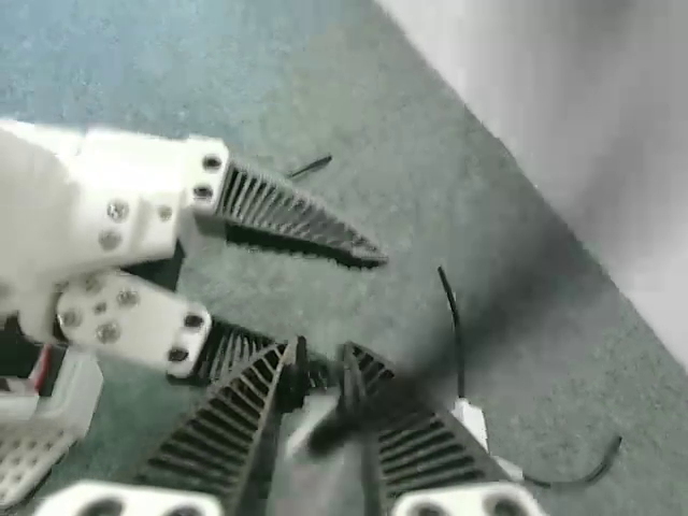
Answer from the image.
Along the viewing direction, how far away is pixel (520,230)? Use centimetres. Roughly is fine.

53 centimetres

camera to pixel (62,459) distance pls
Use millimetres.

301 millimetres

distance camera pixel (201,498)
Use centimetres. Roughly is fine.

7 centimetres

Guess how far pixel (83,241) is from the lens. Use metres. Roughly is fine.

0.12 metres

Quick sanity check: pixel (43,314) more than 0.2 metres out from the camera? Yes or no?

no

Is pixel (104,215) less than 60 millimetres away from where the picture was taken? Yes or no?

no

